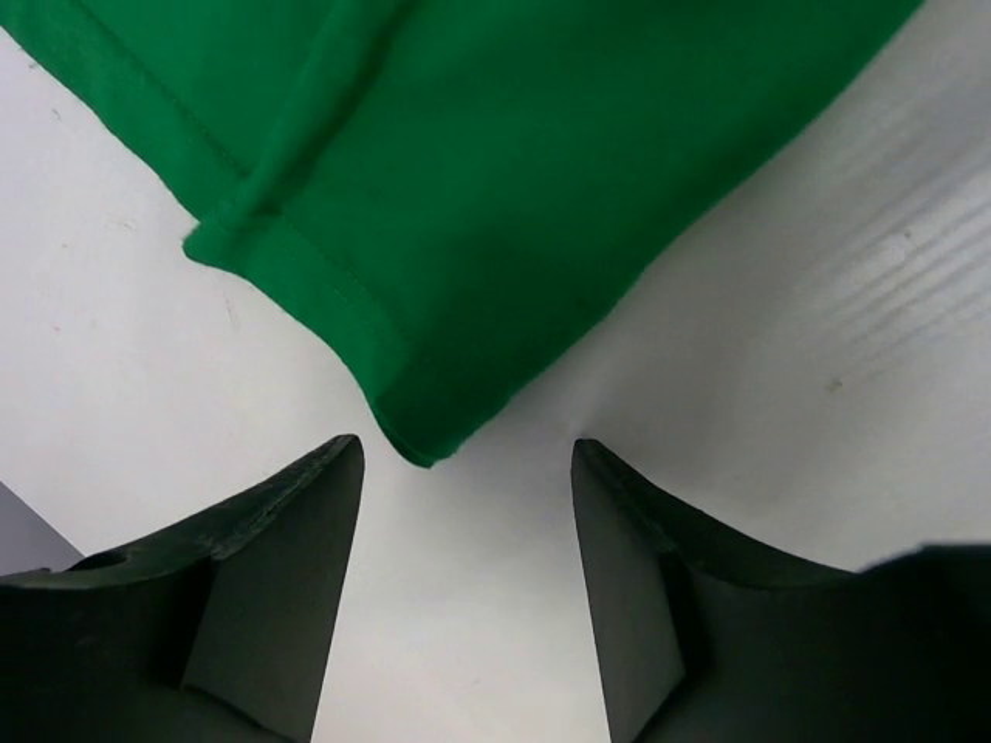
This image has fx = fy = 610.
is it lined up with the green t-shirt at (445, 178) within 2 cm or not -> no
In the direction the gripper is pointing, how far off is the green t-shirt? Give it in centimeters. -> about 3.0 cm
